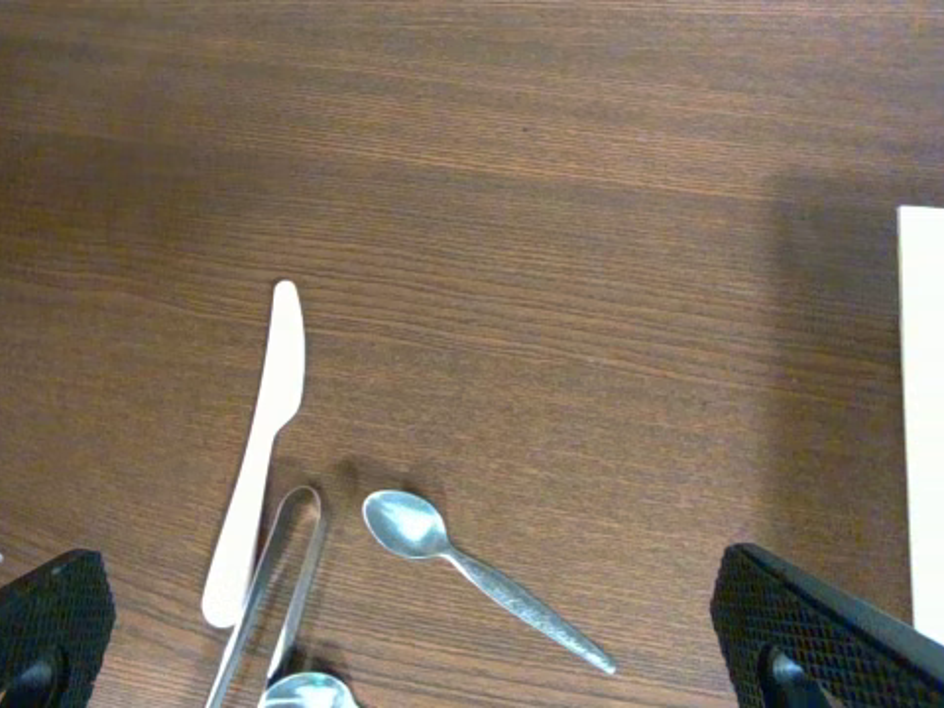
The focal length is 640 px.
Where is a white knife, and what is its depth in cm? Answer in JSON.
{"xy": [278, 406], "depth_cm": 33.5}
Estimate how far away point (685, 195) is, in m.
0.343
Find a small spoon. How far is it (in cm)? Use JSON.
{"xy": [400, 514], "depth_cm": 30.7}
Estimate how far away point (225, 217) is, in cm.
37.5
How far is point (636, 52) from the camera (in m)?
0.373
